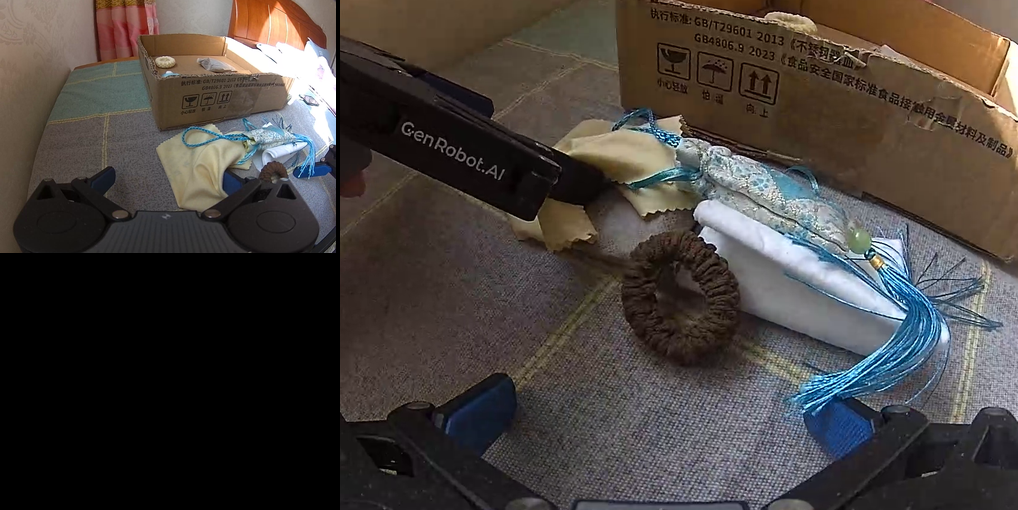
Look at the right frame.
Between the tassel at (873, 358) and the brown scrunchie at (682, 307), the one closer to the camera is the tassel.
To grasp the brown scrunchie at (682, 307), the gripper must open about 4.1 centimeters.
Along the camera's viewing axis, the yellow cloth at (616, 153) is 18.4 centimeters out.
